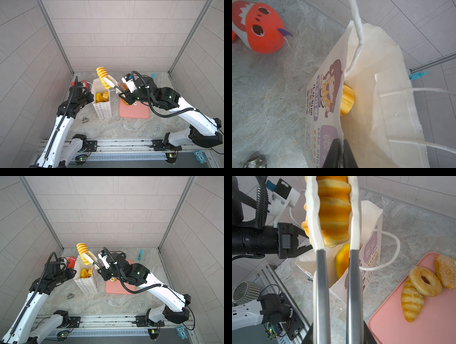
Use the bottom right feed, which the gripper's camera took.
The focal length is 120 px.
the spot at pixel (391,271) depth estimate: 481 millimeters
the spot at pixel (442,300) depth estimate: 396 millimeters
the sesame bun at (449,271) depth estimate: 385 millimeters
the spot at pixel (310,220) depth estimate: 83 millimeters
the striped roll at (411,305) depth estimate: 376 millimeters
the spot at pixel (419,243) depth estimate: 504 millimeters
